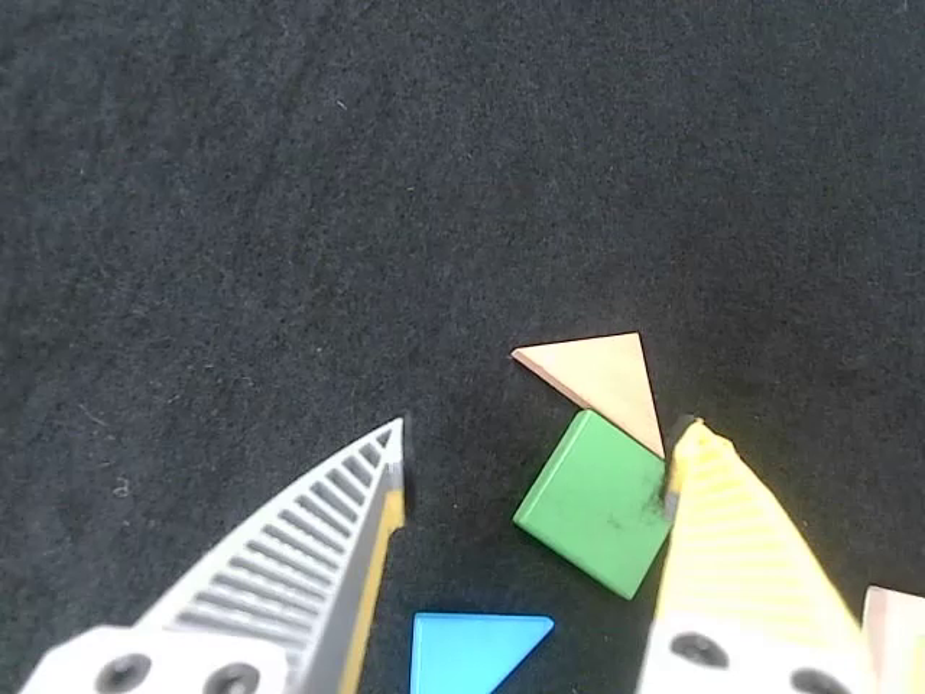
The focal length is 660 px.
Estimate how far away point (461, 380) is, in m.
0.175
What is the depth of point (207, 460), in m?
0.163
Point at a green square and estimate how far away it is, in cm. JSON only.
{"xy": [596, 500], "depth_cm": 16.5}
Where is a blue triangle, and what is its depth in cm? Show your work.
Position in the image: (470, 642)
Opposite edges: (411, 652), (528, 655)
Size in pixels = sqrt((528 - 411)^2 + (655 - 652)^2) = 117 px
True size: about 2.9 cm
Distance = focal length * true size / size in pixels = 660 * 2.9 / 117 = 16.4 cm
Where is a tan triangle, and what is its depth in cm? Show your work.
Position in the image: (600, 379)
Opposite edges: (585, 408), (632, 333)
Size in pixels = sqrt((632 - 585)^2 + (408 - 333)^2) = 89 px
True size: about 2.5 cm
Distance = focal length * true size / size in pixels = 660 * 2.5 / 89 = 18.5 cm
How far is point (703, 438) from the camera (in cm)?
12.8
